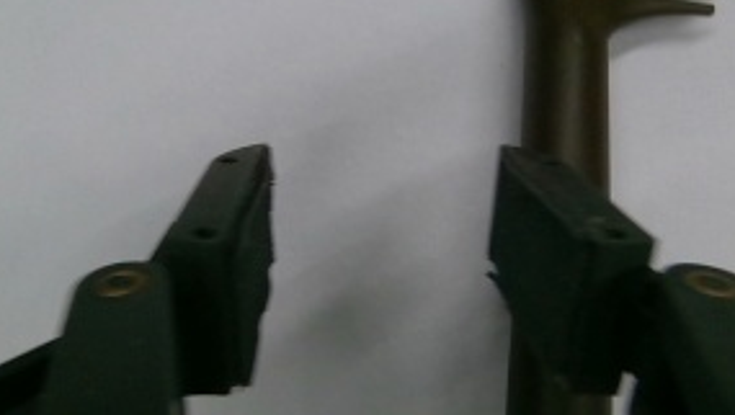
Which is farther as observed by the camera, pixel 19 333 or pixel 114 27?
pixel 114 27

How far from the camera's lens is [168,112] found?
138mm

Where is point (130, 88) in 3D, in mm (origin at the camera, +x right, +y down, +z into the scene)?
(-61, -31, 140)

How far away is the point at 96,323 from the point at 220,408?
0.210 ft

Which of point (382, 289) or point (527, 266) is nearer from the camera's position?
point (527, 266)

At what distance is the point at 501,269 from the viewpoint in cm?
9.7

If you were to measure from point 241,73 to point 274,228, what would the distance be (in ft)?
0.14

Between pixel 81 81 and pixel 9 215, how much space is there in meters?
0.04

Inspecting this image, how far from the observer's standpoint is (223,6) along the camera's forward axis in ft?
0.48

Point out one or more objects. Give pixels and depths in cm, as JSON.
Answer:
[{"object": "comb", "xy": [571, 63], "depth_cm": 13.0}]

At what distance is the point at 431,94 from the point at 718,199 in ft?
0.23

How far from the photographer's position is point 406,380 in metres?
0.12

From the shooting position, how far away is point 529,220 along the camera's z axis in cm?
8.7

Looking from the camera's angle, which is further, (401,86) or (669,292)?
(401,86)

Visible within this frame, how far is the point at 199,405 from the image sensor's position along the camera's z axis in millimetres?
120

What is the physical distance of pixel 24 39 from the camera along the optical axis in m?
0.14

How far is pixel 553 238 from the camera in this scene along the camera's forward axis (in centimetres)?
8.0

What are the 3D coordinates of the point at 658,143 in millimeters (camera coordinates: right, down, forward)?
(68, -15, 132)
